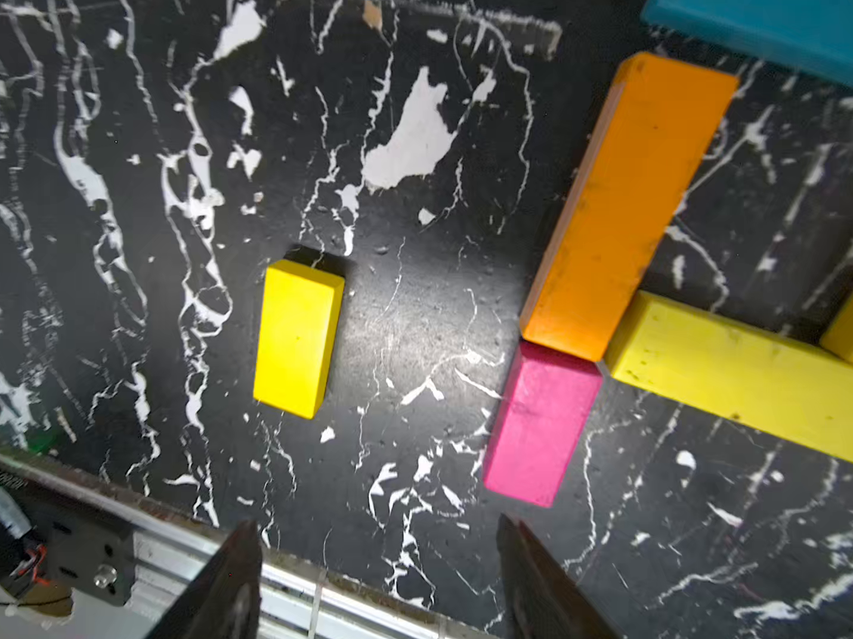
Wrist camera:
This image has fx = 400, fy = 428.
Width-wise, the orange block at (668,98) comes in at 31 millimeters.
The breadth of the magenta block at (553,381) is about 31 millimeters.
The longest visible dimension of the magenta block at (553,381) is 62 millimeters.
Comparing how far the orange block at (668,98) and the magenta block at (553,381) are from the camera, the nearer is the orange block.
